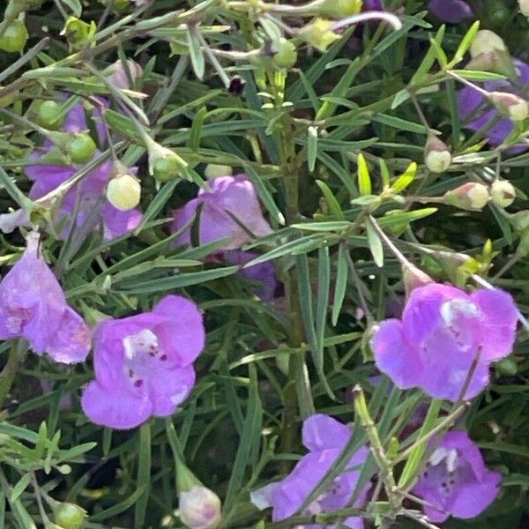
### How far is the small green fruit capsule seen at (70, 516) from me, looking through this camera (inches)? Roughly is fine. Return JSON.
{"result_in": 9}

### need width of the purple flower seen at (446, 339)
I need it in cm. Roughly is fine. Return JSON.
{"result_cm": 2}

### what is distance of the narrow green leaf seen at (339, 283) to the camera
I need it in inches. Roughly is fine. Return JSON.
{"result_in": 9}

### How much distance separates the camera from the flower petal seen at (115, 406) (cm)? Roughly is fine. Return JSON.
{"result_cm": 24}

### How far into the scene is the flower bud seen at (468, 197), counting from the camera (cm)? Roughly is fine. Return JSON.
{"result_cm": 22}

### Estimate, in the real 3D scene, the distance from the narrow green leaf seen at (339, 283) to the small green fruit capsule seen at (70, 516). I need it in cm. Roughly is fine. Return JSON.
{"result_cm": 5}

